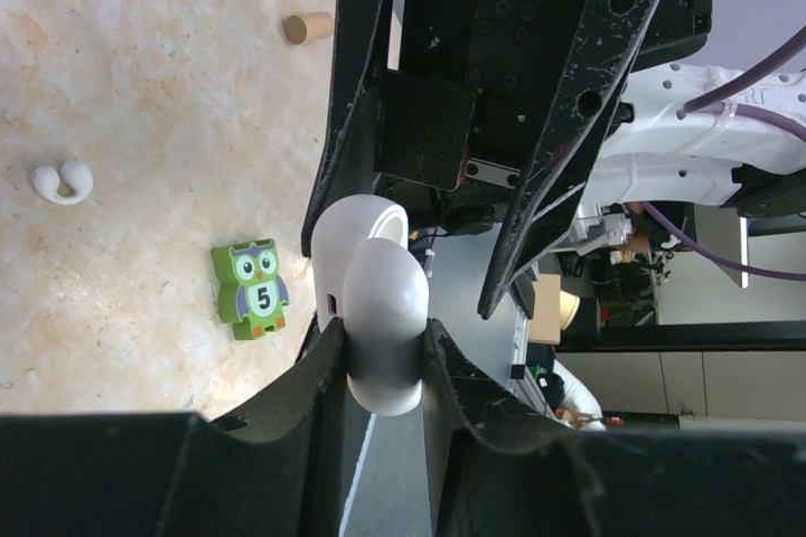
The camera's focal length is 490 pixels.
### Align with the wooden cylinder at <308, 27>: left or right?
Left, as far as I can tell.

### Compute the lateral displacement of the white curved earbud at <77, 176> from the center of the fingertips.
About 16.6cm to the left, I think.

### Given the gripper's current pointing direction, how far ahead of the fingertips is the wooden cylinder at <308, 27>?
36.0cm along the approach axis.

### How deep is the white curved earbud at <77, 176> relative to the fingertips, in the gripper's pointing direction?
Looks like 12.2cm.

